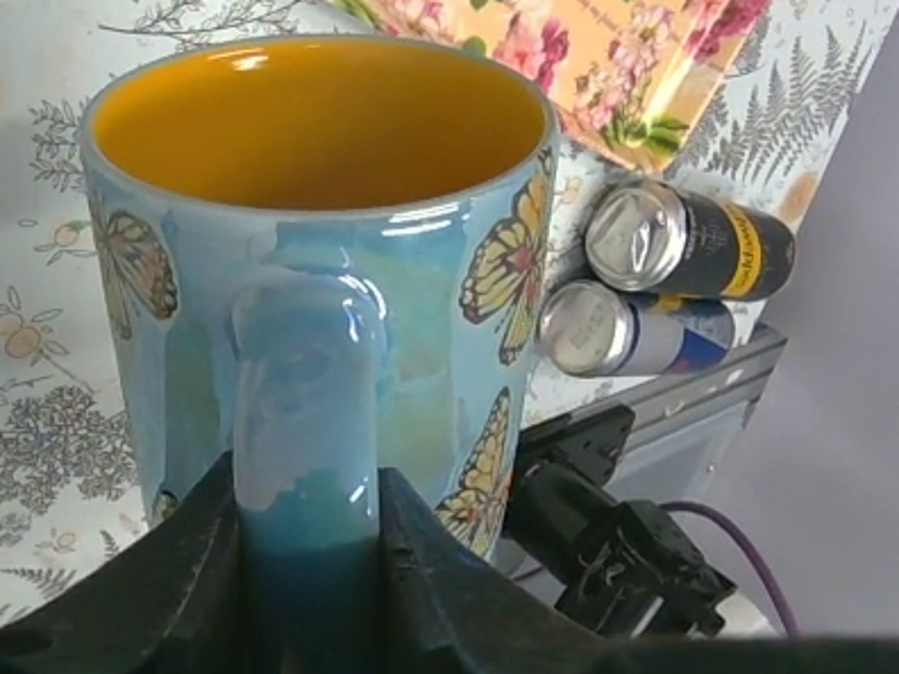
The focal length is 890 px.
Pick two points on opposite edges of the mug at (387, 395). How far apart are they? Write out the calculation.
Real size: about 7.4 cm
Endpoints: (133, 438), (527, 372)
Size in pixels = sqrt((527 - 133)^2 + (438 - 372)^2) = 399 px
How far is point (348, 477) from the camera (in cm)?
11.2
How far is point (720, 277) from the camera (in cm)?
47.4
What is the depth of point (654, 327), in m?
0.479
